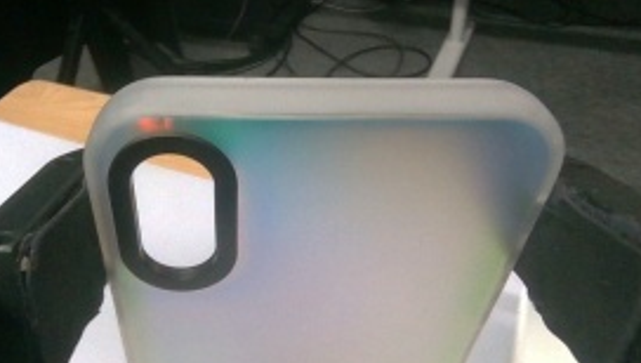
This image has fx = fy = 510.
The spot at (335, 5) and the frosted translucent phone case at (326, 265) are 78.0 inches apart.
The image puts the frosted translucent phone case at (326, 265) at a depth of 3.2 inches.
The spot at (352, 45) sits 68.7 inches from the camera.
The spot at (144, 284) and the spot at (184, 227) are 12.9 inches apart.
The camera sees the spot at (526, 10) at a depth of 72.4 inches.
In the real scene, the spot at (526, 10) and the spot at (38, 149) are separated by 70.1 inches, point to point.
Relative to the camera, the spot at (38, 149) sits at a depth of 18.4 inches.
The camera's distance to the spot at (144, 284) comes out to 3.1 inches.
